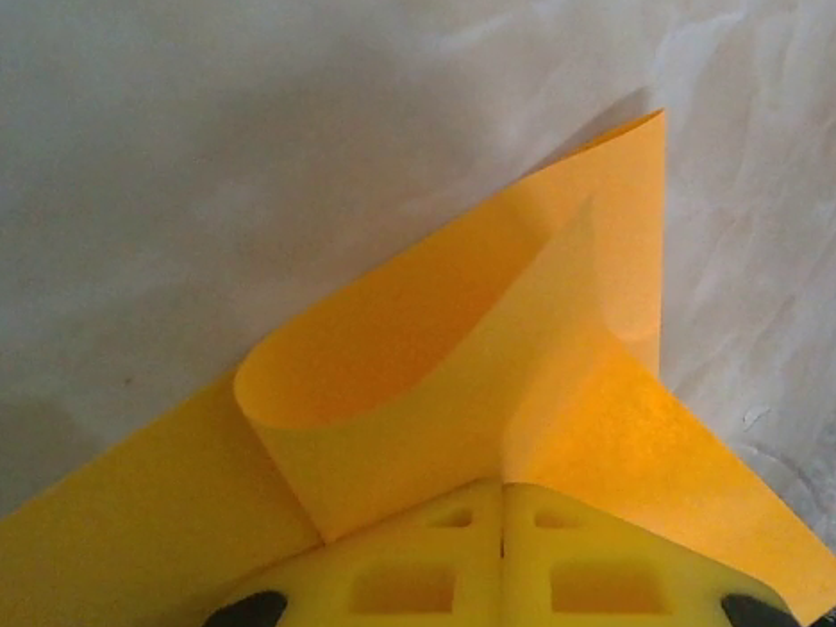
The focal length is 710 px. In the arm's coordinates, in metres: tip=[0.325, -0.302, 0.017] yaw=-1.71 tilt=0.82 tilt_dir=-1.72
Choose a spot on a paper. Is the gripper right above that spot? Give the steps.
Paper: at (472, 365)
Going straight down, the gripper lands at: (490, 511)
Offset right in the picture ≈ -0.006 m
Offset up in the picture ≈ 0.028 m
Picture right, in the arm's axes = (cos(yaw), sin(yaw)) = (cos(-1.71), sin(-1.71)) = (-0.139, -0.990)
Picture up, in the arm's axes = (-sin(yaw), cos(yaw)) = (0.990, -0.139)
Move = offset right × picture right + offset up × picture up = -0.006 × (-0.139, -0.990) + 0.028 × (0.990, -0.139) = (0.029, 0.002) m
Target = tip + move = (0.325, -0.302) + (0.029, 0.002) = (0.354, -0.300) m
Length of the move = √(0.029² + 0.002²) = 0.029 m
Lined up (within 0.02 m)? 0.029 ≥ 0.02, so no
